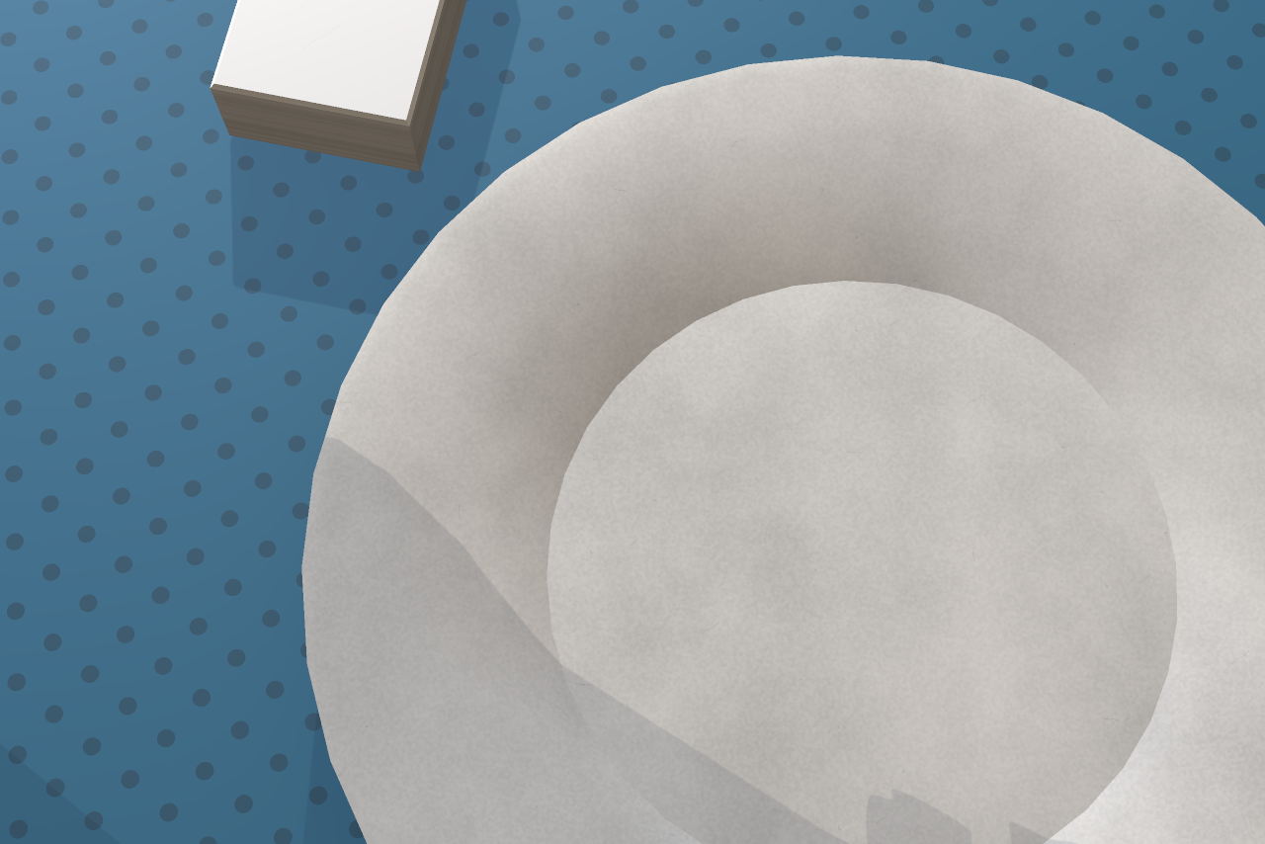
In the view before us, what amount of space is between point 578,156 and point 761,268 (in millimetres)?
43

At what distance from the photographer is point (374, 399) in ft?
1.279

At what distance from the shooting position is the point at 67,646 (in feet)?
1.274

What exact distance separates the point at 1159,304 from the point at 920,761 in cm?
10.3

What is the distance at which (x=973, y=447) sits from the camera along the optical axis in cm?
39.7

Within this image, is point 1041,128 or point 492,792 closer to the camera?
point 492,792

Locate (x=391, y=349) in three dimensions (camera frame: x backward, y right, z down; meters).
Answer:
(-0.393, -0.047, -0.014)

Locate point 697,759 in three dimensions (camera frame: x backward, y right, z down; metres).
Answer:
(-0.377, 0.012, 0.063)

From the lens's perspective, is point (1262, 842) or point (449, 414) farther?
point (449, 414)

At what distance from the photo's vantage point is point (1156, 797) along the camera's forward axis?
1.219 ft

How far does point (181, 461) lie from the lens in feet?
1.314

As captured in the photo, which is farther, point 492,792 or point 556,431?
point 556,431

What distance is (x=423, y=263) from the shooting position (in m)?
0.399

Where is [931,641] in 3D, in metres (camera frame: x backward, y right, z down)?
(-0.384, 0.057, 0.042)

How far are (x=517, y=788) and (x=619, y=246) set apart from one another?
4.30 inches

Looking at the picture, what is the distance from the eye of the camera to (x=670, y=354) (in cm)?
40.3

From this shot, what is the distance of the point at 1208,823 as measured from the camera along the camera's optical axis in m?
0.367

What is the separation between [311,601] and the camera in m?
0.376

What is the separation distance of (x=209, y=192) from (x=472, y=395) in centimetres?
7.6

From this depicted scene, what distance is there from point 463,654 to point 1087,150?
0.160m

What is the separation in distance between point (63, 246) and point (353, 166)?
2.42 inches
